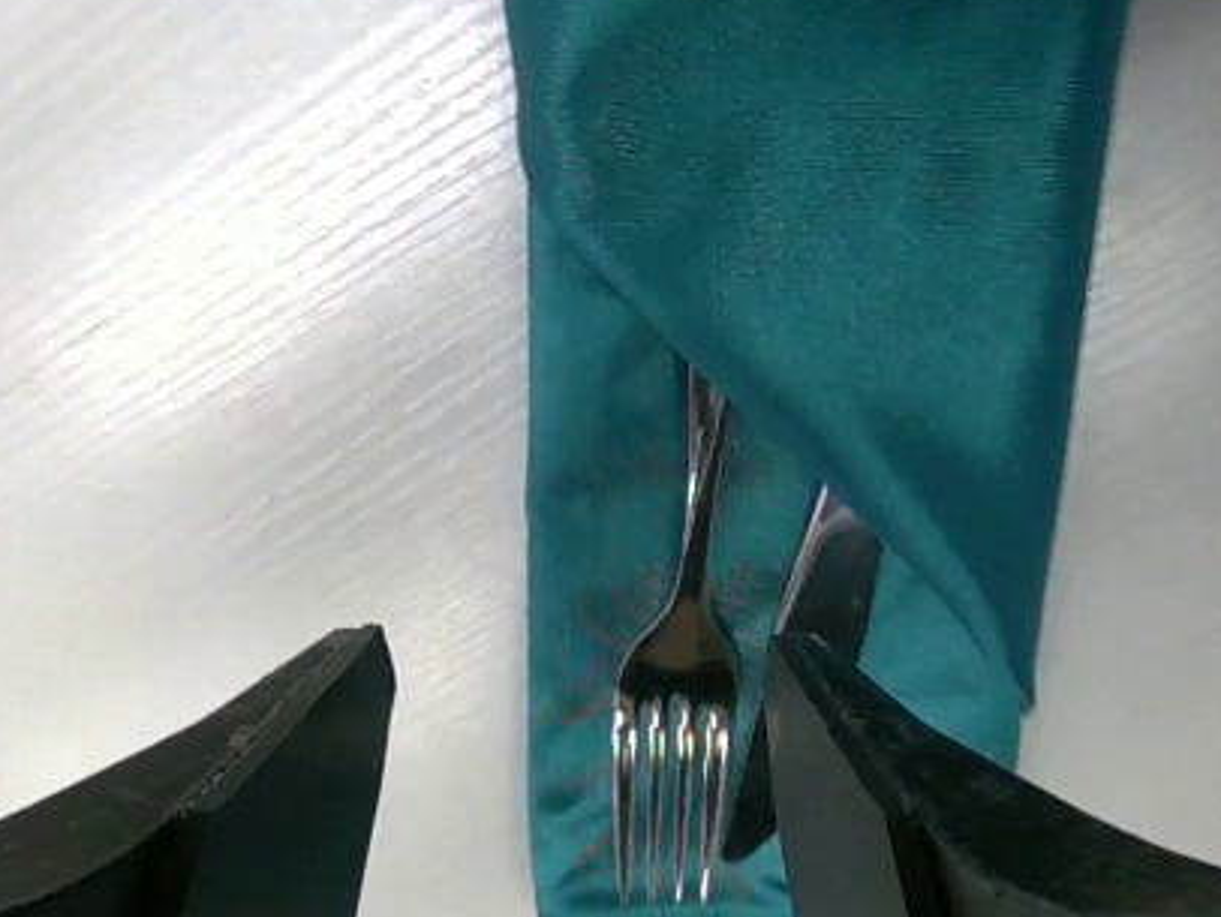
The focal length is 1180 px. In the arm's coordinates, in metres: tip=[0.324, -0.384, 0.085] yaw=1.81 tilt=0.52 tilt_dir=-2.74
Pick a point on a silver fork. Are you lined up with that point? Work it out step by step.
Silver fork: at (675, 711)
Going straight down, the gripper lands at: (617, 487)
Offset right in the picture ~ 0.011 m
Offset up in the picture ~ -0.044 m
Picture right, in the arm's axes = (cos(yaw), sin(yaw)) = (cos(1.81), sin(1.81)) = (-0.237, 0.972)
Picture up, in the arm's axes = (-sin(yaw), cos(yaw)) = (-0.972, -0.237)
Move = offset right * picture right + offset up * picture up = 0.011 * (-0.237, 0.972) + (-0.044) * (-0.972, -0.237) = (0.040, 0.021) m
New position = tip + move = (0.324, -0.384) + (0.040, 0.021) = (0.364, -0.363) m
Distance to move = sqrt(0.040**2 + 0.021**2) = 0.045 m
Lined up (within 0.02 m)? 0.045 >= 0.02, so no
